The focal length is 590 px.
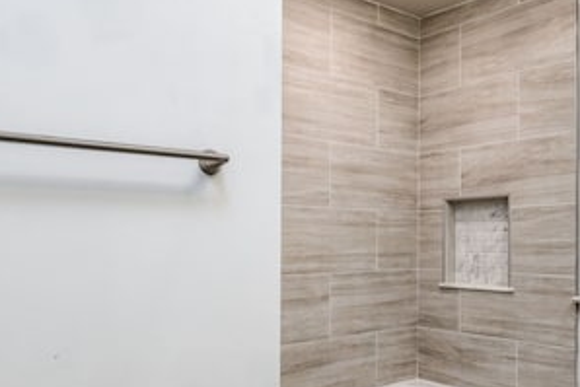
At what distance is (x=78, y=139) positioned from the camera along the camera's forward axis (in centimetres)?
117

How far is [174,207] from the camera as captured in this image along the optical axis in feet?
4.18

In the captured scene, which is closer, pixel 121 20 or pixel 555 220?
pixel 121 20

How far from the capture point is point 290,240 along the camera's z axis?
2.50 m

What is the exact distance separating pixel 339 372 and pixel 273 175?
149 cm

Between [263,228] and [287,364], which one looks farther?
[287,364]

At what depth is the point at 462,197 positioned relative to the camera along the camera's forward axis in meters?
2.72

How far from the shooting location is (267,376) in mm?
1362

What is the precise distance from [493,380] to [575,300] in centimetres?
56

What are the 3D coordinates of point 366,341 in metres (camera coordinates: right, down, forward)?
(0.37, 0.70, 2.68)

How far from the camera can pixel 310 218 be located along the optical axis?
8.40ft

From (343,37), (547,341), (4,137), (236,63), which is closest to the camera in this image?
(4,137)

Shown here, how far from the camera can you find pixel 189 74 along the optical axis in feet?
4.28

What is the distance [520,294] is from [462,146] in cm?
75

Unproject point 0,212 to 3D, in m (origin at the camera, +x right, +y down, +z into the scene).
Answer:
(-0.50, 0.04, 1.10)

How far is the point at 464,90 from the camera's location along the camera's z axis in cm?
275

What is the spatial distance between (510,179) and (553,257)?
15.6 inches

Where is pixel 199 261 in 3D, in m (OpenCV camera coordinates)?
(-0.19, 0.15, 1.29)

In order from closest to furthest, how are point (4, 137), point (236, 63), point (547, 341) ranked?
1. point (4, 137)
2. point (236, 63)
3. point (547, 341)

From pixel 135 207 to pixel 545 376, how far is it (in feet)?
6.21

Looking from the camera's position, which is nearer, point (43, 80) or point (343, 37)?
point (43, 80)

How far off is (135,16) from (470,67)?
1.89m

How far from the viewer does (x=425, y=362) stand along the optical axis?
2.84m
